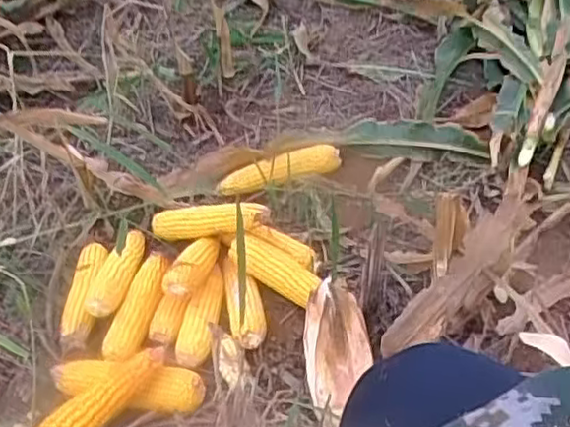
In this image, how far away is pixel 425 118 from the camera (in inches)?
51.60

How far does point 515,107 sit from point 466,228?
0.467 meters

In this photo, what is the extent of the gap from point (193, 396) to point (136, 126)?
0.607 metres

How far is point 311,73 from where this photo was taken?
5.351ft

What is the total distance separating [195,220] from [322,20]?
101.1cm

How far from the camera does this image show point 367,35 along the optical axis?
1.784 meters

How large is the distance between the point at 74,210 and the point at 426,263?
2.161ft

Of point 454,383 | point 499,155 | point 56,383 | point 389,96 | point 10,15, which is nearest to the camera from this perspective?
point 454,383

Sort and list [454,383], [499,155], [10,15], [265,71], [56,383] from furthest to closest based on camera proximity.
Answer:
[10,15]
[265,71]
[499,155]
[56,383]
[454,383]

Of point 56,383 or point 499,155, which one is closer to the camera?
point 56,383

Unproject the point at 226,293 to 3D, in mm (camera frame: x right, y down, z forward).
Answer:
(-93, 129, 1086)

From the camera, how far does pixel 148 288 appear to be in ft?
3.437

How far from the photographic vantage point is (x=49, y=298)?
1118 mm

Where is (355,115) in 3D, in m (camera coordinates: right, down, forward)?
(0.152, -0.210, 1.452)

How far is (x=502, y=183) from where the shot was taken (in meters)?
1.195

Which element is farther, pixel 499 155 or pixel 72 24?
pixel 72 24

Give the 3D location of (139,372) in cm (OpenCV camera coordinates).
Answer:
(-19.3, 21.0, 89.5)

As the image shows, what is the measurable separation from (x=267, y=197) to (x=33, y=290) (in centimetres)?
42.3

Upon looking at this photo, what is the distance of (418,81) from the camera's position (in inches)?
57.93

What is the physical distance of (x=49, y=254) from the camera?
115.2 centimetres

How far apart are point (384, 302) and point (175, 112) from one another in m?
0.677

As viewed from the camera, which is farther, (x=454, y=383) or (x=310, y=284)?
(x=310, y=284)

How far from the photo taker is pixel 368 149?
4.160ft
